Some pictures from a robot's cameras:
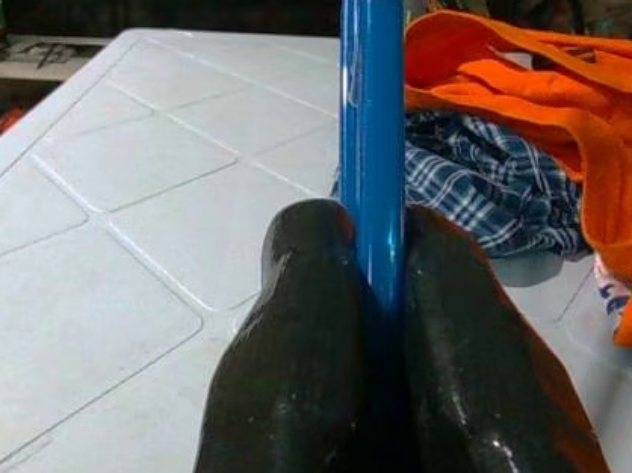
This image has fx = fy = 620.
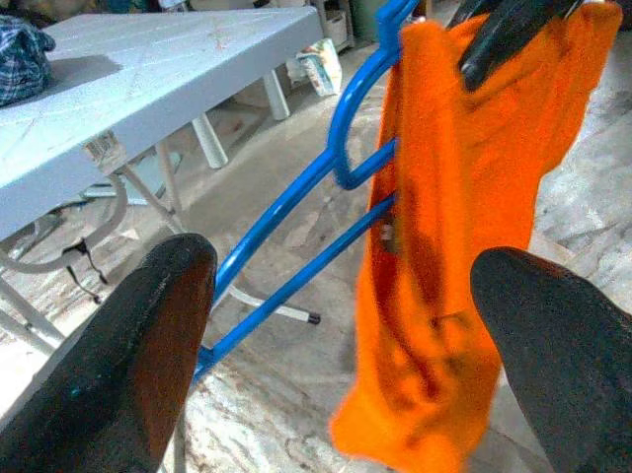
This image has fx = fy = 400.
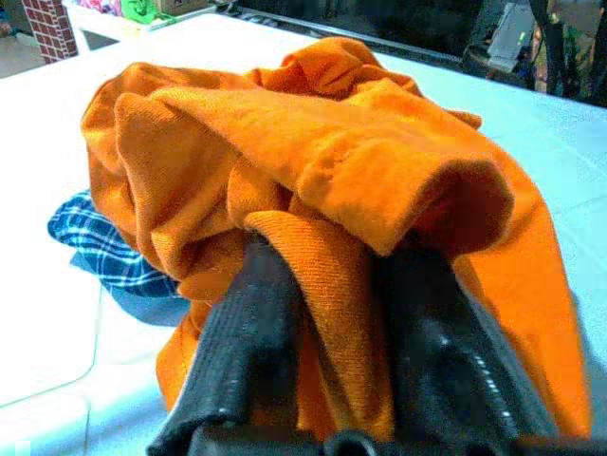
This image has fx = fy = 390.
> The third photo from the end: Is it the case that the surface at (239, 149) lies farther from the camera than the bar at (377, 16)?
Yes
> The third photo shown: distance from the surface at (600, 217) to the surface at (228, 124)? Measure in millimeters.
380 millimeters
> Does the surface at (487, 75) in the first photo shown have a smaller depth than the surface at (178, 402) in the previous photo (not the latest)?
No
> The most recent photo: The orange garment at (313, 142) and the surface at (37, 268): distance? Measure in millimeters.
202 millimeters
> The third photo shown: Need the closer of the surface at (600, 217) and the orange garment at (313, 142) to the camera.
The orange garment at (313, 142)
